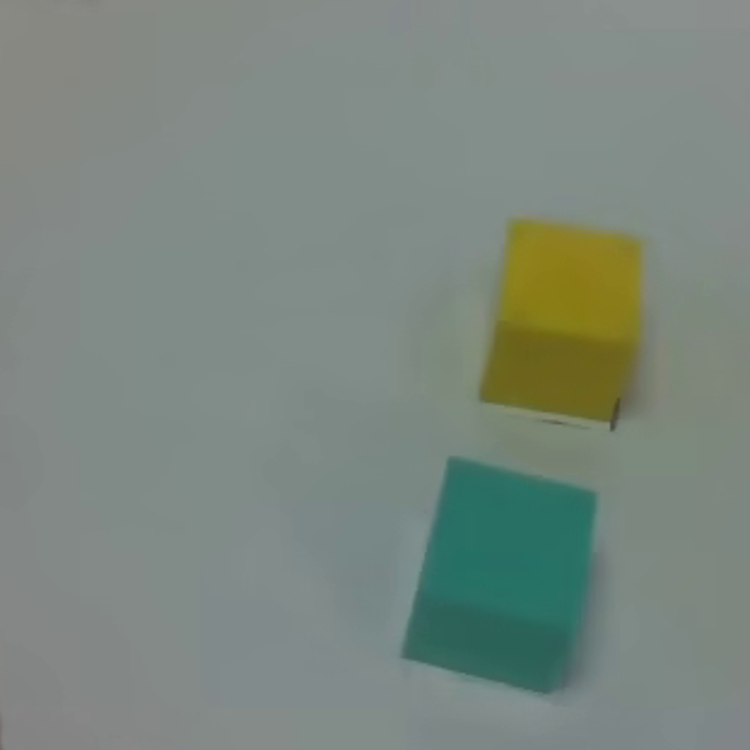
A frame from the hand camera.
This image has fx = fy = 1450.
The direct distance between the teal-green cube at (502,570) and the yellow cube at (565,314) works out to 0.085 metres.
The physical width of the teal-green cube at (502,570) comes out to 0.041 metres.
